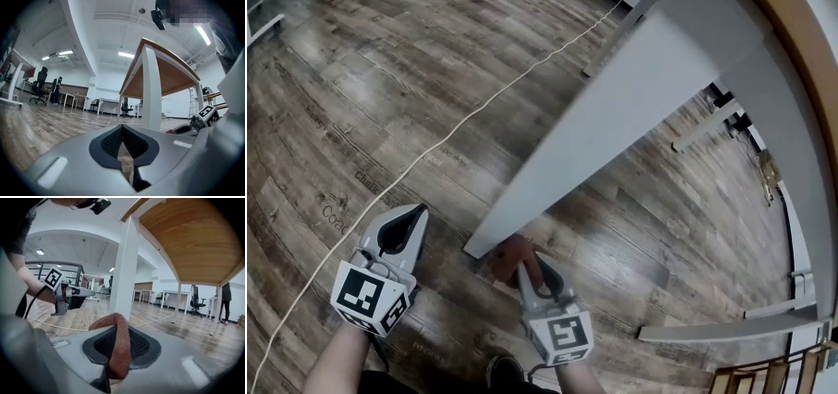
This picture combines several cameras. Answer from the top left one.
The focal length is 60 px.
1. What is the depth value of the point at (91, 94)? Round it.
From the lens, the point at (91, 94) is about 3.1 m away.
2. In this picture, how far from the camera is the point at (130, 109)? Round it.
The photo places the point at (130, 109) at a depth of 2.8 m.
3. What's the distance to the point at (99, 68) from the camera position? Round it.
Seen from the camera, the point at (99, 68) lies at a depth of 3.4 m.
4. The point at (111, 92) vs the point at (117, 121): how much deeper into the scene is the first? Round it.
How much farther the point at (111, 92) is than the point at (117, 121) from the camera: 2.2 m.
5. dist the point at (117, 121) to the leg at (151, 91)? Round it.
distance from the point at (117, 121) to the leg at (151, 91) is roughly 1.1 m
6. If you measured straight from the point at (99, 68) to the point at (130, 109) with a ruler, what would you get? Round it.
The distance separating the point at (99, 68) and the point at (130, 109) is roughly 3.2 m.
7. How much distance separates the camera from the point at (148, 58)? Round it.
The point at (148, 58) is at a depth of 0.2 m.
